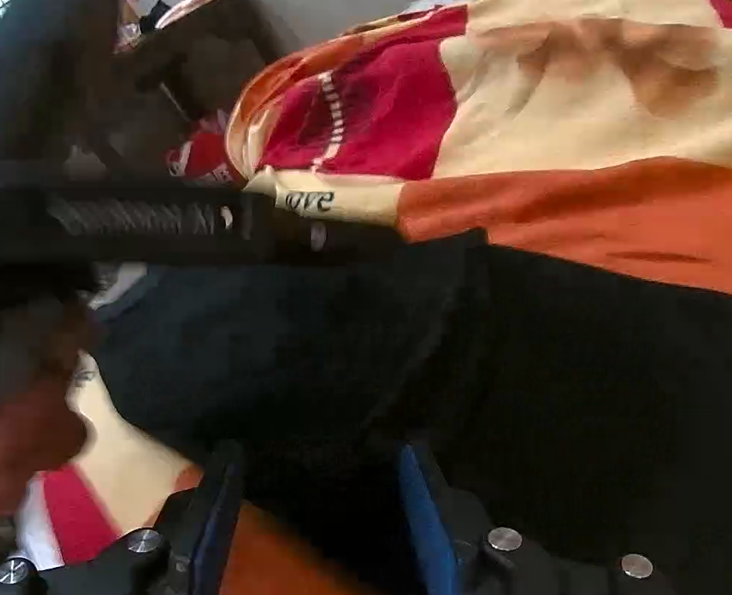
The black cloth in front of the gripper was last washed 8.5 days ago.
### Are the camera and the spot at 423,32 less than 90 centimeters apart? Yes or no?
Yes.

### Please tell me the depth of the spot near 568,391 as seen from the camera. [cm]
Roughly 14.4 centimeters.

### The spot at 194,222 — depth? [cm]
Roughly 9.2 centimeters.

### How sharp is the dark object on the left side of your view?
Blurry, especially towards the edge.

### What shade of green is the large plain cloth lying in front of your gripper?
It's black, not green.

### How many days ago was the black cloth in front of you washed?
The black cloth was washed 8.5 days ago.

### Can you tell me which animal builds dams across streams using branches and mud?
Beavers build dams across streams using branches and mud.

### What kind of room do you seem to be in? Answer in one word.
Bedroom

